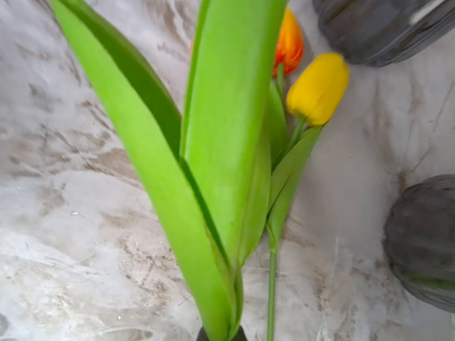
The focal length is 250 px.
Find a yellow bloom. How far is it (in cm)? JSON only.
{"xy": [319, 87], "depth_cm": 16.1}
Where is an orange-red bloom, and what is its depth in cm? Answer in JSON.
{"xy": [289, 51], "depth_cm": 16.7}
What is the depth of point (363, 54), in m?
0.184
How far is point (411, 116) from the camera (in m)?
0.226
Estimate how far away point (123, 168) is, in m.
0.180
